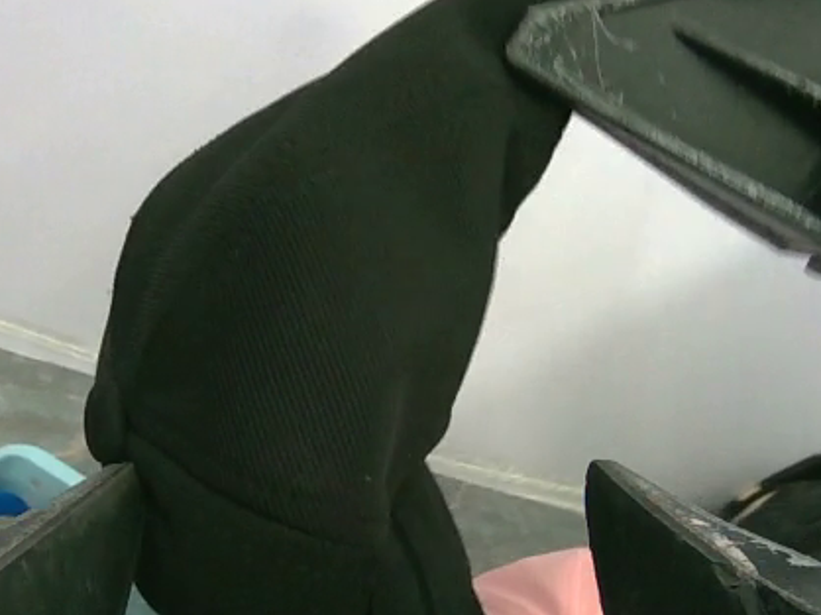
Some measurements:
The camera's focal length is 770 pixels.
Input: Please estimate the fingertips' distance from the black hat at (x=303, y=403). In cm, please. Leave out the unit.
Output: 2.5
